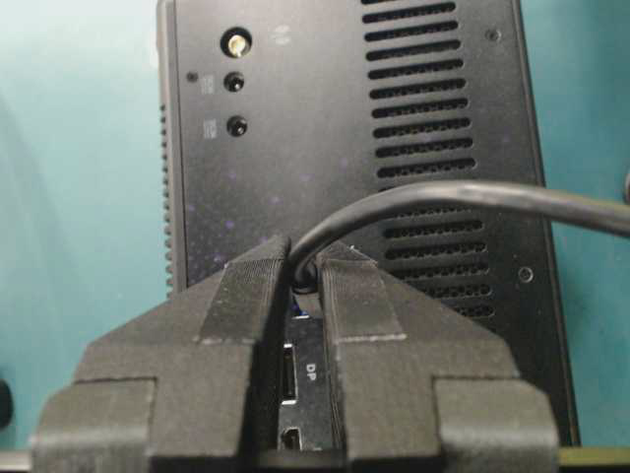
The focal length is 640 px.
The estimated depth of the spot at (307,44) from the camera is 20.0 cm.
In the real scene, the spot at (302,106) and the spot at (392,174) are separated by 3.5 cm, point to point.
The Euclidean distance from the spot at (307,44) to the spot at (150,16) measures 23.9 cm.
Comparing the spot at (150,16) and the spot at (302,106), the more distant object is the spot at (150,16).
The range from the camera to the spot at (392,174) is 19.4 cm.
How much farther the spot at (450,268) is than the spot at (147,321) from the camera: 8.4 cm.
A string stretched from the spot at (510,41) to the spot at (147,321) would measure 14.3 cm.
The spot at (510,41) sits 19.1 cm from the camera.
